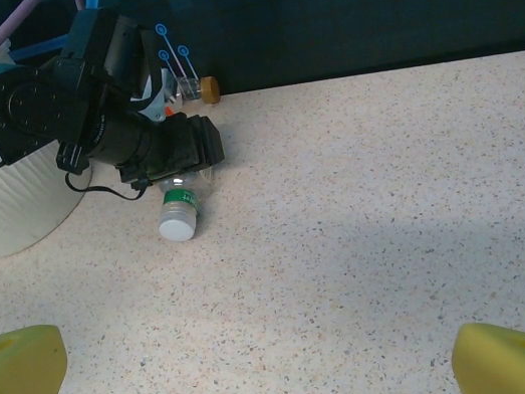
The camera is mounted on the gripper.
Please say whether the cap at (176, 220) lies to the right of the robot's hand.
no

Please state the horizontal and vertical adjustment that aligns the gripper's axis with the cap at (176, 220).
left by 8.3 centimetres and down by 13.5 centimetres

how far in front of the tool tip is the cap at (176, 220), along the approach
30.0 centimetres

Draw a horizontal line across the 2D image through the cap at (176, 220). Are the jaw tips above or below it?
below

